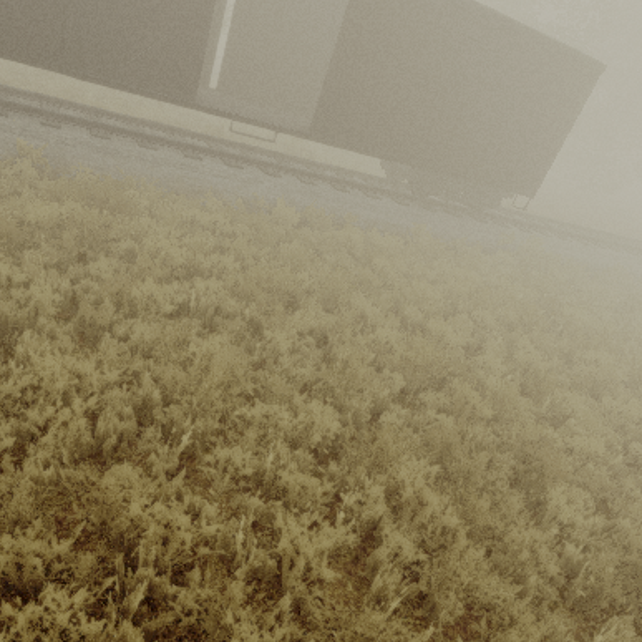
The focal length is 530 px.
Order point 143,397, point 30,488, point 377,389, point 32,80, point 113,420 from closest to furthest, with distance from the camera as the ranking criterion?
point 30,488
point 113,420
point 143,397
point 377,389
point 32,80

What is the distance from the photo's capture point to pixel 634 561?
5.28 metres

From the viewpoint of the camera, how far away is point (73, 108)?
12.6 m

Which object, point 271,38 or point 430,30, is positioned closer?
point 430,30

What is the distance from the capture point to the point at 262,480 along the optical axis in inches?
194

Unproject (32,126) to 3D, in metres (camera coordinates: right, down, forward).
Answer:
(-5.82, -3.85, 10.46)

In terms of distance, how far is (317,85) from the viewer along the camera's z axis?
51.5ft

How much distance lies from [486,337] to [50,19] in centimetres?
971

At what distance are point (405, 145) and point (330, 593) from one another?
12053 millimetres

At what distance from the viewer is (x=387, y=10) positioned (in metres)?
12.1

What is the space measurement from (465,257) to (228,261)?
22.7 ft

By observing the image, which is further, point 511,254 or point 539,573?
point 511,254

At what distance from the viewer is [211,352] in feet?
18.6

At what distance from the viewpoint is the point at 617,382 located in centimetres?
943

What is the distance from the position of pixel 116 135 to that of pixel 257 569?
35.0ft

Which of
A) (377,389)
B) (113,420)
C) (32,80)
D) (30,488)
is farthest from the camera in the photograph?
(32,80)

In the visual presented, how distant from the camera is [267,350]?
6827 millimetres

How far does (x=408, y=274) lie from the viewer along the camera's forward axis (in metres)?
11.6

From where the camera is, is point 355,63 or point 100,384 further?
point 355,63

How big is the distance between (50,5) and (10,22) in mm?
752

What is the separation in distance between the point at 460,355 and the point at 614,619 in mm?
4541
